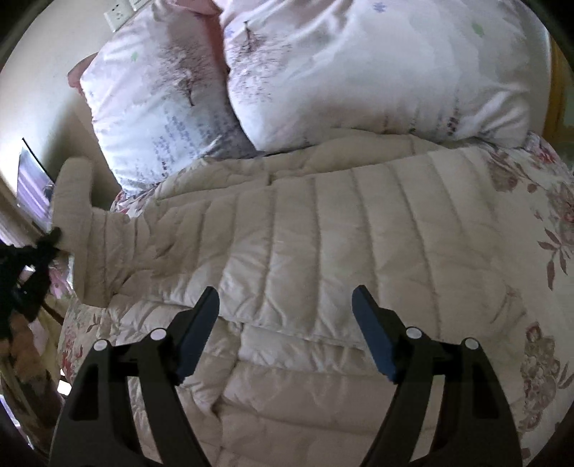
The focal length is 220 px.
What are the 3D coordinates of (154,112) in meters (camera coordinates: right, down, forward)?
(-0.235, -0.214, 0.290)

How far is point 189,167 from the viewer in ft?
1.098

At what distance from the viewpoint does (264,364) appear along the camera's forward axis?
0.146m

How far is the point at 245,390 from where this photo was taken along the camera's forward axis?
0.134 m

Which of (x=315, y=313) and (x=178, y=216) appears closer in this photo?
(x=315, y=313)

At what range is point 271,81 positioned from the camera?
240 millimetres

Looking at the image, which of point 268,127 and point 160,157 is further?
point 160,157

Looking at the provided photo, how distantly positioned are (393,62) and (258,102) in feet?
0.626

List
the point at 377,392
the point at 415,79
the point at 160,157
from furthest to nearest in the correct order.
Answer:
the point at 160,157 → the point at 415,79 → the point at 377,392

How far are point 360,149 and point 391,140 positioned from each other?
0.155ft

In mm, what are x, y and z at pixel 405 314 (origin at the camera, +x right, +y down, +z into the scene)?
(81, 55, 128)

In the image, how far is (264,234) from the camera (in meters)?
0.204

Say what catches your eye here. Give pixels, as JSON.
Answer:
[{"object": "raised sleeve", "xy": [77, 223]}, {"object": "floral bedsheet", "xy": [538, 252]}]

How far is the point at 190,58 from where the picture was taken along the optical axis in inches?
9.21

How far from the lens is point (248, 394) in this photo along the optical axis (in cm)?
13.1

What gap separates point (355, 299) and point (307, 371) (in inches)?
2.87

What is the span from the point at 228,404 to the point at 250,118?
346 millimetres

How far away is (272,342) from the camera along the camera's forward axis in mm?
157
